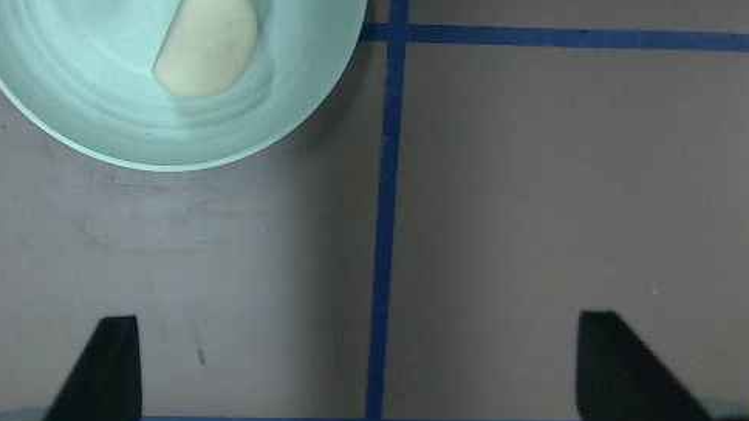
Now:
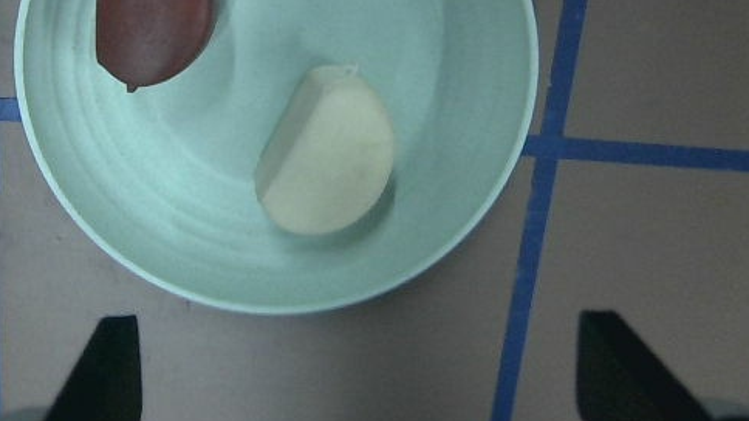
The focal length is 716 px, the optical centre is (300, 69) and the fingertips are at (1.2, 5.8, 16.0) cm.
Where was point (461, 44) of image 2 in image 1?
out of view
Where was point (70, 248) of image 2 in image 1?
[14, 134]
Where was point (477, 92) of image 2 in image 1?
out of view
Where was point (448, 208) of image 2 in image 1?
[312, 80]
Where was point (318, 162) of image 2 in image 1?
[194, 36]
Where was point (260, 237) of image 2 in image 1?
[165, 115]
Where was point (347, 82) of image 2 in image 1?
out of view
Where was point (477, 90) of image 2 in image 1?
out of view
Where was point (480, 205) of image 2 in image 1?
[335, 73]
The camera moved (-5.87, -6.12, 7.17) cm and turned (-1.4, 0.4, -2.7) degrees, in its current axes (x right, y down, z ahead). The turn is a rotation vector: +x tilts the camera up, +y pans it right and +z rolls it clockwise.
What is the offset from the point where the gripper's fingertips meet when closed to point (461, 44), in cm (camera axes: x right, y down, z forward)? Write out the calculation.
In image 1: out of view, so can't triangulate
Depth by eye: about 29.4 cm
Right of the camera = (x - centre x) * depth / focal length = (461 - 300) * 29.4 / 716 = 6.6 cm
Down from the camera = (y - centre y) * depth / focal length = (44 - 69) * 29.4 / 716 = -1.0 cm
Offset = (right, down, depth) - fingertips = (6.6, -1.0, 29.4) - (1.2, 5.8, 16.0) = (5.4, -6.8, 13.4) cm
Is that point where the fingertips would close? no
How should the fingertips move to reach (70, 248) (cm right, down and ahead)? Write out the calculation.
In image 1: (14, 134)
Lens distortion: small
Corrected for the turn = (14, 134) rotated by (1.4, -0.4, 2.7) degrees = (6, 103)
Shift in y = 103 - 248 = -145 px
Pixels from centre = 103 - 69 = 34 px
Depth = (focal length * move down - pixels from centre * move ahead) / shift = (716 * (-6.12) - 34 * 7.17) / (-145) = (-4381.92 - 243.78) / (-145) = -4625.7 / (-145) = 31.9 cm
Right of the camera = (x - centre x) * depth / focal length = (70 - 300) * 31.9 / 716 = -10.2 cm
Down from the camera = (y - centre y) * depth / focal length = (248 - 69) * 31.9 / 716 = 8.0 cm
Offset = (right, down, depth) - fingertips = (-10.2, 8.0, 31.9) - (1.2, 5.8, 16.0) = (-11.4, 2.2, 15.9) cm
Is that point where the fingertips would close? no
